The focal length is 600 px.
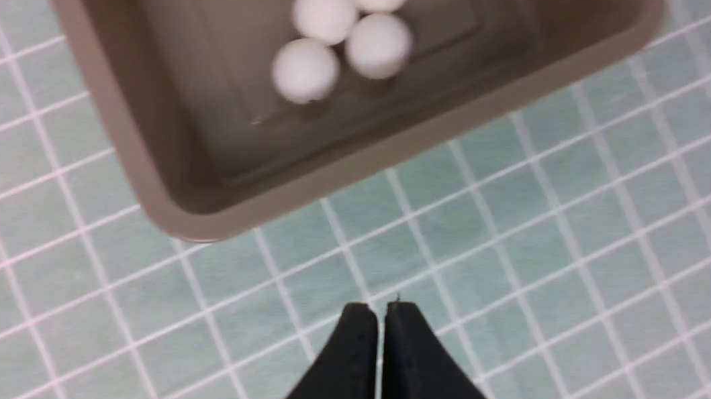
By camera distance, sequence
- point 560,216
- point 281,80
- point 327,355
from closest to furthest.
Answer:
point 327,355 < point 281,80 < point 560,216

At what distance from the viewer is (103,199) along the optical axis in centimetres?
38.2

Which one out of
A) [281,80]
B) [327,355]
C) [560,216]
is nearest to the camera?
[327,355]

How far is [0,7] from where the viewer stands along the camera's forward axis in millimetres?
386

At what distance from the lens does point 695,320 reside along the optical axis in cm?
40.5

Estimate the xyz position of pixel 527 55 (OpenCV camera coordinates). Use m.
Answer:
(0.116, -0.097, 0.407)

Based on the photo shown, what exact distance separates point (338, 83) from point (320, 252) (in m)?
0.11

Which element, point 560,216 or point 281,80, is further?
point 560,216

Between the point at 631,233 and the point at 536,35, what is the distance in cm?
14.8

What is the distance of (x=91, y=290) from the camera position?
0.38 m

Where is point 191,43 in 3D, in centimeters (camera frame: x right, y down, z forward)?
(-10.5, -10.0, 39.0)

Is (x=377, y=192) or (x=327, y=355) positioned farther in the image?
(x=377, y=192)

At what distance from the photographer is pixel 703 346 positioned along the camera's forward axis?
40.4cm

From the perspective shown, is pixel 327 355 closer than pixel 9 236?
Yes

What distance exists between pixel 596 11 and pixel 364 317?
30.8cm

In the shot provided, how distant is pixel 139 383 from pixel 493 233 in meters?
0.24

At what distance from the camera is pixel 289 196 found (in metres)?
0.29

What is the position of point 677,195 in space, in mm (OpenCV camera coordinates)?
(219, -3, 409)

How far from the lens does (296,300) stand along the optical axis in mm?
386

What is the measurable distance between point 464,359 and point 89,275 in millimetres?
241

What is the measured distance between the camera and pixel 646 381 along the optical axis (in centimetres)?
39.9

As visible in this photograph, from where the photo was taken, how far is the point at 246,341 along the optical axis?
0.38 meters

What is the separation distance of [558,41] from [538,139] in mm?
64
